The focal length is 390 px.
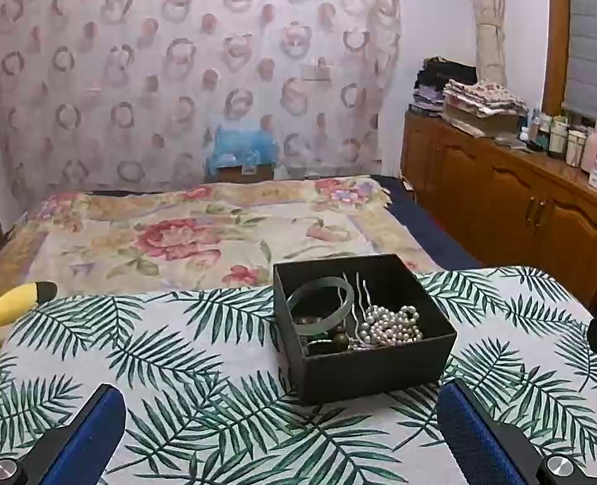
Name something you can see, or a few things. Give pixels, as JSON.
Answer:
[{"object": "black box", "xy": [365, 346]}]

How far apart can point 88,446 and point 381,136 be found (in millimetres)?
2402

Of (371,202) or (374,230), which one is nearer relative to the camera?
(374,230)

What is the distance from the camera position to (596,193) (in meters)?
1.06

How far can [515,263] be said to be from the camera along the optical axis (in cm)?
146.6

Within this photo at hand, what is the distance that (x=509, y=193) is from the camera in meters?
1.48

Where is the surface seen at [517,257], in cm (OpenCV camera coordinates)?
(91.9, 4.4, 145.3)

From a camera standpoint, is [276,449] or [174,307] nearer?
[276,449]

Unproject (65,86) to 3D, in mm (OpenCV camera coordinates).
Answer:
(-1222, -864, 1696)

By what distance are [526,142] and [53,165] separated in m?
2.45

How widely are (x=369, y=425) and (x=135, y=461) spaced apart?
17.8cm

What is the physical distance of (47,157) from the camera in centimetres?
183.1

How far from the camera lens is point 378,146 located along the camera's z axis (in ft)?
7.35

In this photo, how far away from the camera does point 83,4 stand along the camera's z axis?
1531mm

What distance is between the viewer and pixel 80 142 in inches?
73.01

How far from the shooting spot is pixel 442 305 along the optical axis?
412 mm

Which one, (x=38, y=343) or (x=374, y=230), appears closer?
(x=38, y=343)

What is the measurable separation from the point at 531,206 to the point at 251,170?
1354 millimetres
